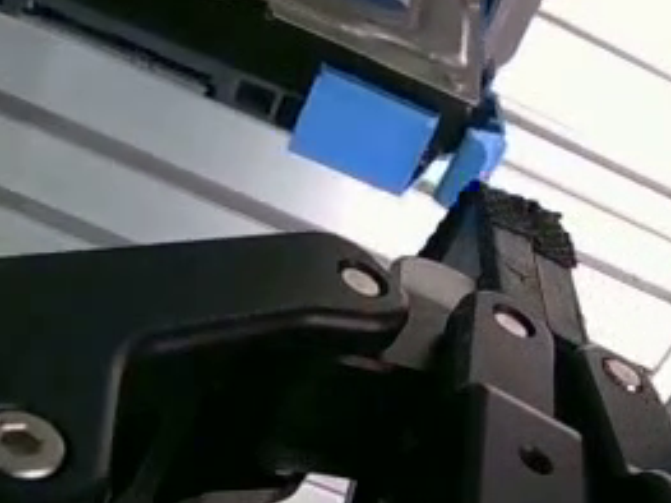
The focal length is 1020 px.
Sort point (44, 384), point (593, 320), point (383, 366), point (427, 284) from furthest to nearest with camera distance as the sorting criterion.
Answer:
point (593, 320)
point (427, 284)
point (383, 366)
point (44, 384)

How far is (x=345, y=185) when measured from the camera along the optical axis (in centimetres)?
39.7

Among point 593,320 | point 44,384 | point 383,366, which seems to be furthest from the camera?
point 593,320

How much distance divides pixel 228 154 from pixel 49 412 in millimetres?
324

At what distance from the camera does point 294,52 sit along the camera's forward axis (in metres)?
0.21

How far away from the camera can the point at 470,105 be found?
0.21 metres

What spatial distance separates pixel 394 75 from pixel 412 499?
123mm

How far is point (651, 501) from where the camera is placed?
0.10 m

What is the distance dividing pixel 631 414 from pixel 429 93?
10.7cm

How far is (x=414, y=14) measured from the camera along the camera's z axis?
9.39 inches

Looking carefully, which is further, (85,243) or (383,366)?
(85,243)

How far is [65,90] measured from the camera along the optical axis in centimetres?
39.2

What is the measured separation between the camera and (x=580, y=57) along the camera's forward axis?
1.181 ft

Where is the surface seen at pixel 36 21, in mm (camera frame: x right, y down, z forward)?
(-60, -46, 215)

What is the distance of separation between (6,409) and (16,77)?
338 millimetres

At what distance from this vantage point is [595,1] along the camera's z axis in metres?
0.35

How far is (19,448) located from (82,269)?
0.03 metres

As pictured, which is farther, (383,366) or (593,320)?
(593,320)

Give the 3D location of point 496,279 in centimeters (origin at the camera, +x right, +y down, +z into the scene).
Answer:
(2.2, 0.4, 13.7)

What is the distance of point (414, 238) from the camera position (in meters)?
0.41

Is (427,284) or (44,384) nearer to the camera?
(44,384)

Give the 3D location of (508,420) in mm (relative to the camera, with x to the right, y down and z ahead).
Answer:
(17, 16, 96)

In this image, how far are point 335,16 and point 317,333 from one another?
0.409ft
